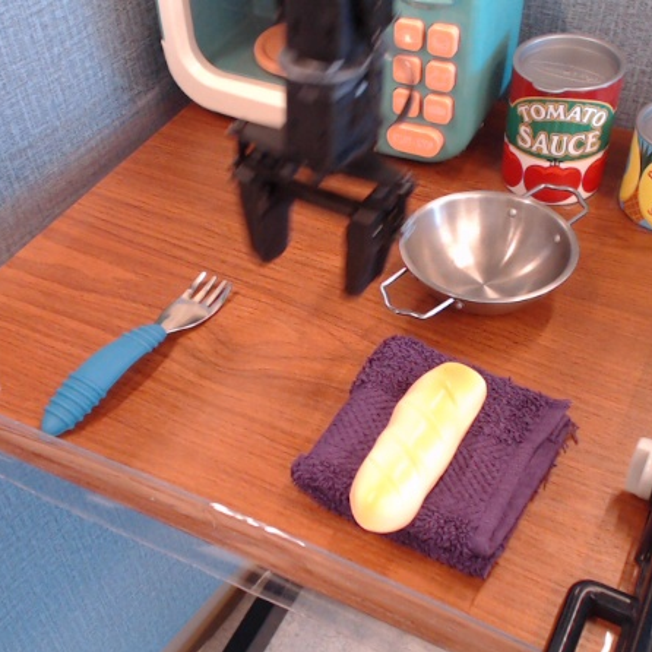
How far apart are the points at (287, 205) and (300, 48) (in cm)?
10.0
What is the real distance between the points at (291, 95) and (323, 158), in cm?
3.1
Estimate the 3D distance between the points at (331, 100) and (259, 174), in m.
0.065
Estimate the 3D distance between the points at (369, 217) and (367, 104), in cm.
5.4
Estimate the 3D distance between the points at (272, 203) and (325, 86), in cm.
9.1
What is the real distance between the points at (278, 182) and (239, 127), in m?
0.033
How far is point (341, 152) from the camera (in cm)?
41.0
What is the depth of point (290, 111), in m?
0.404
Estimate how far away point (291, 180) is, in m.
0.436
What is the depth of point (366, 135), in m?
0.427
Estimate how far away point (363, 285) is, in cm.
43.8
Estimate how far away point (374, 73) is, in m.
0.413
